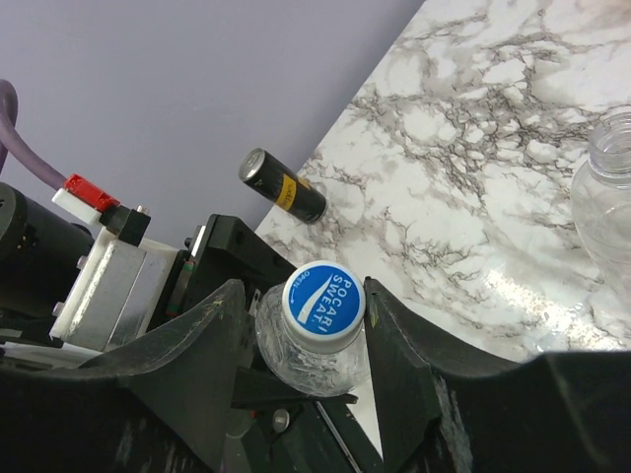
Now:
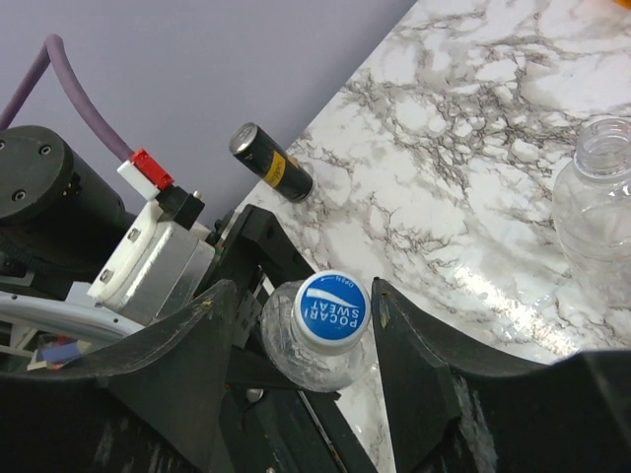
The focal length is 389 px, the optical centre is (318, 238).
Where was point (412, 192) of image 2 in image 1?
[427, 204]
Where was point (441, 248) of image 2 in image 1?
[461, 260]
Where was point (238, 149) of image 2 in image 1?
[247, 175]
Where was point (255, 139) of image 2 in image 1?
[264, 164]
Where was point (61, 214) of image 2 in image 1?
moved
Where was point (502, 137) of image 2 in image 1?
[515, 139]
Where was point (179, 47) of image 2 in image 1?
[185, 82]
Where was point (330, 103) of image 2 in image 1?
[338, 121]
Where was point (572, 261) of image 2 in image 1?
[601, 267]
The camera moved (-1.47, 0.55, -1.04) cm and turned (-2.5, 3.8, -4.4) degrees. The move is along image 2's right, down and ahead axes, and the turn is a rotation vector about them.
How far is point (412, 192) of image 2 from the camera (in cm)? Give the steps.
In image 1: (427, 204)
Lens distortion: small
With the camera's turn undone = (427, 204) rotated by (2.5, -3.8, 4.4) degrees = (403, 195)
Disparity in x = 403 − 412 = -9 px, too small to triangulate
Depth ≈ 51.8 cm
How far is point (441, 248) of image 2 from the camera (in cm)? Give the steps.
In image 1: (461, 260)
Lens distortion: small
With the camera's turn undone = (461, 260) rotated by (2.5, -3.8, 4.4) degrees = (431, 252)
Disparity in x = 431 − 441 = -10 px
Pixels from centre = 431 − 318 = 113 px
Depth = (focal length × move right − pixels from centre × move ahead) / disparity = (389 × (-1.47) − 113 × (-1.04)) / (-10) = (-571.83 − (-117.52)) / (-10) = -454.31 / (-10) = 45.4 cm
